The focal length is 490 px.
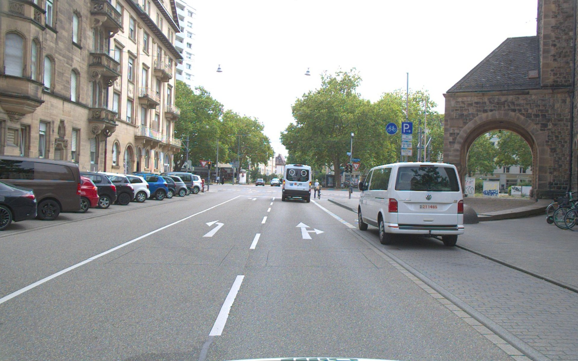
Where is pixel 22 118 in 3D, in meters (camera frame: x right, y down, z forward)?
(-13.93, -2.87, 24.94)

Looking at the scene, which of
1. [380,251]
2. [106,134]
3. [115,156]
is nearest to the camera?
[380,251]

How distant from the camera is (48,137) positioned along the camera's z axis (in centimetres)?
2845

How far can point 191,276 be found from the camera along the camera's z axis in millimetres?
7686

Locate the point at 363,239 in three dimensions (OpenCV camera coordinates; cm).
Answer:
(187, 158, 1304)

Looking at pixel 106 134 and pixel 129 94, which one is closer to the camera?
pixel 106 134

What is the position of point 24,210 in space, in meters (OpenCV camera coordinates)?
(-7.20, 0.85, 12.98)

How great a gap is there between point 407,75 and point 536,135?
8273mm

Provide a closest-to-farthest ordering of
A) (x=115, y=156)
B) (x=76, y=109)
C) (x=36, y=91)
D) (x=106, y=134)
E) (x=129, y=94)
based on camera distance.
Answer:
(x=36, y=91) → (x=76, y=109) → (x=106, y=134) → (x=115, y=156) → (x=129, y=94)

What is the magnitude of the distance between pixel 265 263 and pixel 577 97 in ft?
80.2

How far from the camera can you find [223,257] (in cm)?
959

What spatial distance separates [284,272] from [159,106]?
146ft

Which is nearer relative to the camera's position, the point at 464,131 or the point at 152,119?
the point at 464,131

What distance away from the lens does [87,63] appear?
3334cm

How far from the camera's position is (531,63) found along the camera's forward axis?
3025cm

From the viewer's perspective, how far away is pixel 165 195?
31.0 metres

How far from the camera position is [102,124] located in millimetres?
34110

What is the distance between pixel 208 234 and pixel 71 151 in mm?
21955

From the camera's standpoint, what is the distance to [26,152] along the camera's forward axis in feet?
85.8

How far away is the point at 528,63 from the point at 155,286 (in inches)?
1176

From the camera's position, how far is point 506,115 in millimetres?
29286

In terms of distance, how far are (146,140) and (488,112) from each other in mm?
30993

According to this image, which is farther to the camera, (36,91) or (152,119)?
(152,119)
